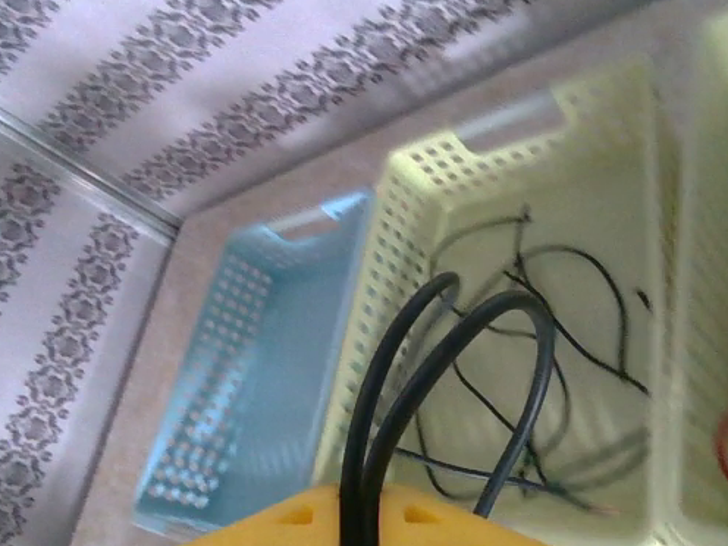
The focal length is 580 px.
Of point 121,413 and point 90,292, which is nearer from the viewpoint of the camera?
point 121,413

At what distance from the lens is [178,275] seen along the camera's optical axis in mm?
839

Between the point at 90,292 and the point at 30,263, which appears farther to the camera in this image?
the point at 90,292

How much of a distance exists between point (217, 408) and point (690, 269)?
43.3cm

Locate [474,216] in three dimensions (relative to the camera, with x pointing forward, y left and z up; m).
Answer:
(0.498, -0.094, 0.048)

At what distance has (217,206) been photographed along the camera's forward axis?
86.7 cm

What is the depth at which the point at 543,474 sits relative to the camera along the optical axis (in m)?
0.35

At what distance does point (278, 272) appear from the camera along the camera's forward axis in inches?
24.93

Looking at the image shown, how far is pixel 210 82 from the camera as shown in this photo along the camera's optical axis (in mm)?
686

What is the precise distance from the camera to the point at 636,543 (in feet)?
0.77

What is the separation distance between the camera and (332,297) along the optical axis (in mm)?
573

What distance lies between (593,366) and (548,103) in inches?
7.07

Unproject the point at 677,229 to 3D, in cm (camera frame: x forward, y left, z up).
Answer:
(29.0, -15.6, 2.1)

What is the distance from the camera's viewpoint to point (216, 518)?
20.86 inches

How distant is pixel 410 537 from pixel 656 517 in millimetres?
210

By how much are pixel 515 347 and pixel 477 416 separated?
2.20 inches

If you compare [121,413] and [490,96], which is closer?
[490,96]

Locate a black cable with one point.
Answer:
(539, 323)
